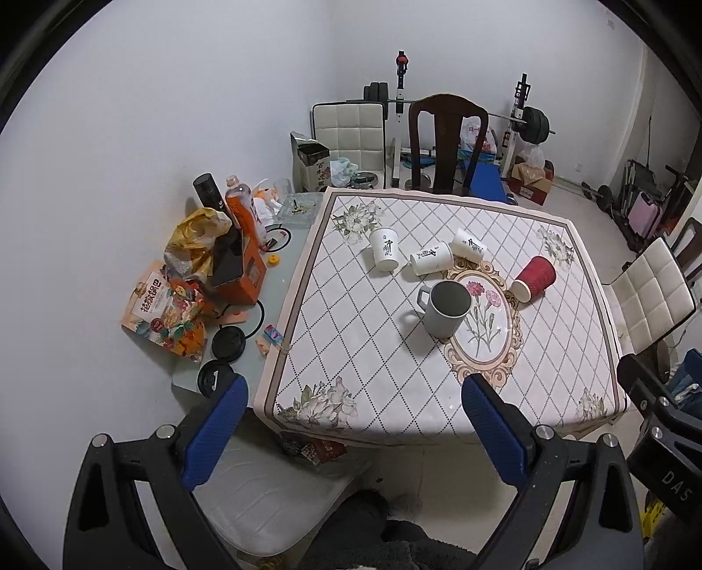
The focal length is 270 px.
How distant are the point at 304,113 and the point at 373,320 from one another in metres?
1.229

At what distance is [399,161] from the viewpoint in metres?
2.152

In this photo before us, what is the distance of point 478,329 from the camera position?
0.549 metres

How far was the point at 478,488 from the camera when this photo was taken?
2.840 feet

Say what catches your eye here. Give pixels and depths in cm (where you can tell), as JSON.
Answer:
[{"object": "table", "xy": [351, 350], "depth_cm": 54.6}, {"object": "grey mug", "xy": [443, 309]}, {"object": "red paper cup", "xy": [535, 279], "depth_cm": 53.3}, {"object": "dark chair", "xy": [445, 140], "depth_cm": 116.6}]

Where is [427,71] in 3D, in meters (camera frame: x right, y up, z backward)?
(0.608, 1.848, -1.558)

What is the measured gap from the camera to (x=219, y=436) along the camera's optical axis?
8.0cm

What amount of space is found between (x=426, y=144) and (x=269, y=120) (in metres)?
1.842

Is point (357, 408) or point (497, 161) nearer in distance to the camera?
point (357, 408)

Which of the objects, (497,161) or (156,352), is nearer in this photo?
(156,352)

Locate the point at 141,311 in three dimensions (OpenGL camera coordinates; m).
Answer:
(-0.437, -0.028, -0.429)

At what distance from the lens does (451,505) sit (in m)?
0.841

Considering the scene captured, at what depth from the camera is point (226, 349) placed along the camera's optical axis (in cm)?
54.8

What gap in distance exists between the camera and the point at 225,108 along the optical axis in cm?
59.5

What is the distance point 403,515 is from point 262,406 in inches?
33.98

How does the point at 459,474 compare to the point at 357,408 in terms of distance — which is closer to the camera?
the point at 357,408

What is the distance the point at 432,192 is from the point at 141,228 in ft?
4.555

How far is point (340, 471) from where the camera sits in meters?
0.648
